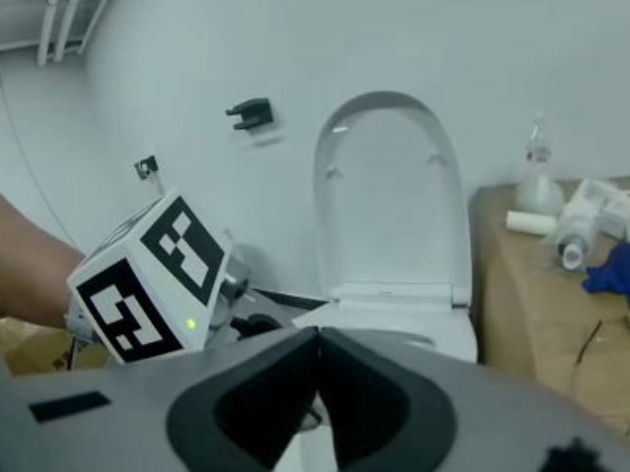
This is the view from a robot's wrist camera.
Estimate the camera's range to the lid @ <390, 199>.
Roughly 56.8 centimetres.
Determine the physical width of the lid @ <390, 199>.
Maybe 36.1 centimetres.
